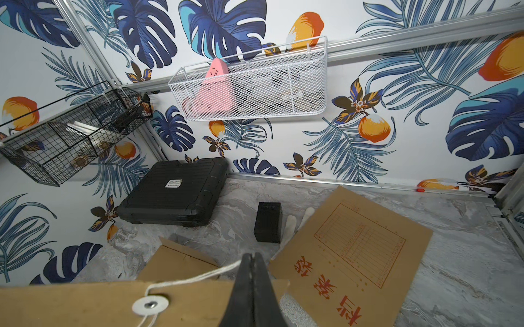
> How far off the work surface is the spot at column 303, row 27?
~0.447 meters
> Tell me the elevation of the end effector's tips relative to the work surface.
~0.397 meters
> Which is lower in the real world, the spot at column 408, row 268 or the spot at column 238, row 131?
The spot at column 408, row 268
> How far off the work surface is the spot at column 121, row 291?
~0.371 meters
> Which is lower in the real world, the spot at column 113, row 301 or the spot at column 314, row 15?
The spot at column 113, row 301
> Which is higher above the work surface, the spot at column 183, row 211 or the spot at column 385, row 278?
The spot at column 183, row 211
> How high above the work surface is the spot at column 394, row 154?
~0.103 meters
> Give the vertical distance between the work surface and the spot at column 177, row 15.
~0.538 meters
